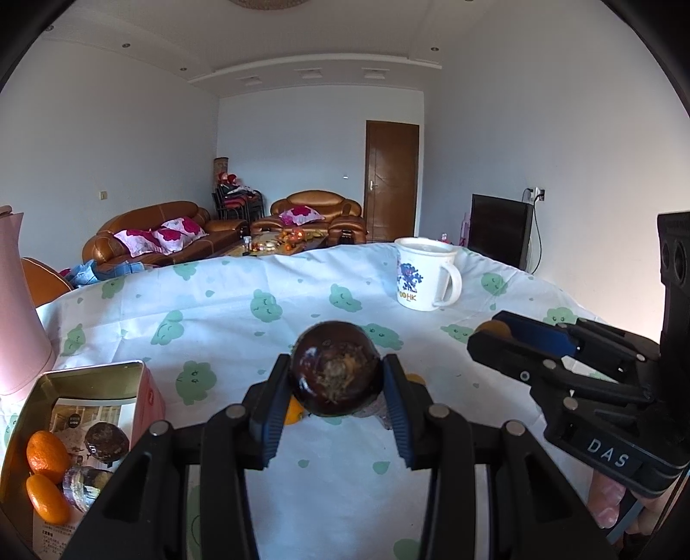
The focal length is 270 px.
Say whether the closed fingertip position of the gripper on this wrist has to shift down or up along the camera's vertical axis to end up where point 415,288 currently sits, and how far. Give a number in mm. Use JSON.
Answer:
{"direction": "up", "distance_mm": 44}

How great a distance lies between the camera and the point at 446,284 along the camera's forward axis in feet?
1.195

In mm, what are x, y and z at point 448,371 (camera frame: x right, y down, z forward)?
(118, 82, 256)

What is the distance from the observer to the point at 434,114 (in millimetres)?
3003

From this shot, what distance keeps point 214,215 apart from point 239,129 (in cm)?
157.6

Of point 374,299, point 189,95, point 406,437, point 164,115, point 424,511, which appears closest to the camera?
point 406,437

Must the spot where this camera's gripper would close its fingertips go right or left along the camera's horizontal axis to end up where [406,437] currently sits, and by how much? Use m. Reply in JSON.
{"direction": "right", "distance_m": 0.022}

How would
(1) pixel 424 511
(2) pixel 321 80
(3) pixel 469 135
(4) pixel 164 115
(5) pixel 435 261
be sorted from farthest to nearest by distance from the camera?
(2) pixel 321 80 > (4) pixel 164 115 > (3) pixel 469 135 > (5) pixel 435 261 > (1) pixel 424 511

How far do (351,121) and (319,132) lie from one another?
537mm

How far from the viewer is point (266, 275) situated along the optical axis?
39.9cm

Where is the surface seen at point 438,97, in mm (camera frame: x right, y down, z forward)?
(1397, -2747, 2699)

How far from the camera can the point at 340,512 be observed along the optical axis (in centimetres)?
12.4

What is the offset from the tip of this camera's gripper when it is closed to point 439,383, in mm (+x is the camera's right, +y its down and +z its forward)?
(101, 53, 107)

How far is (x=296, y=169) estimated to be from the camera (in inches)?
153.38

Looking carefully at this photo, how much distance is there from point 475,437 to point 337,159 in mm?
4351

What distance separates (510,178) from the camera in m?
1.529

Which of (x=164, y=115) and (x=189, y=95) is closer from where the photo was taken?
(x=164, y=115)

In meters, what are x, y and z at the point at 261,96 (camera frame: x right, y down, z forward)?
(-1.304, -3.373, 3.413)

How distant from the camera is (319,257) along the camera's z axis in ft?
1.470

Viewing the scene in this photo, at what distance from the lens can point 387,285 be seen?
45.1 centimetres

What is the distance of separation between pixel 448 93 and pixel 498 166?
160.0 centimetres

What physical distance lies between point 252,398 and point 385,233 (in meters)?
4.371

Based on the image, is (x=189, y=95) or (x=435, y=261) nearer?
(x=435, y=261)

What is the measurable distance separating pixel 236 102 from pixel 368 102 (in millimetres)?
2277

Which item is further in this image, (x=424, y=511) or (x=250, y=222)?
(x=250, y=222)

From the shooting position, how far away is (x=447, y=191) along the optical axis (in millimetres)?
2915

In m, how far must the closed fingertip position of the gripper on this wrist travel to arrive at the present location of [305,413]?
0.102
